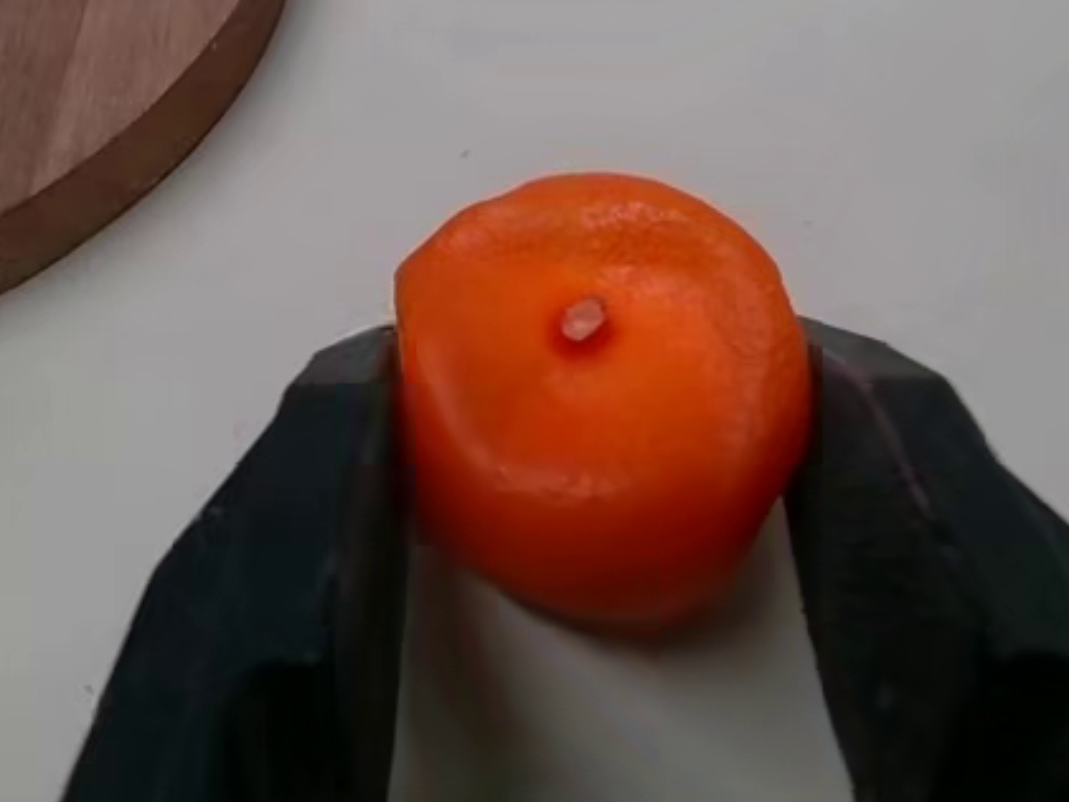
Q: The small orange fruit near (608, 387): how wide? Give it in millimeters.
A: 35 millimeters
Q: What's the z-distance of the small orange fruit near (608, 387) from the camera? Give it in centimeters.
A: 8.3 centimeters
